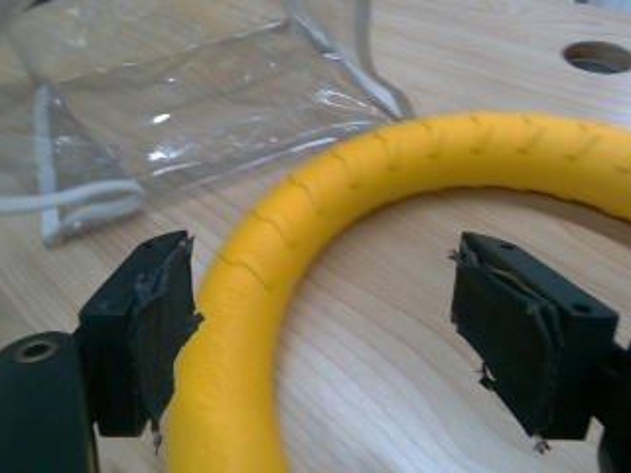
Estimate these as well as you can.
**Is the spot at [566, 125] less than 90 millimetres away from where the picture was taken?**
no

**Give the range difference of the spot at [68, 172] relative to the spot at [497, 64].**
about -60 millimetres

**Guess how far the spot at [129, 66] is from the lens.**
about 374 millimetres

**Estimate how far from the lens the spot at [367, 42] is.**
about 245 millimetres

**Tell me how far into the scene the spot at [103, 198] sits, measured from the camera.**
about 247 millimetres

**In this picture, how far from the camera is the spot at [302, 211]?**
about 206 millimetres

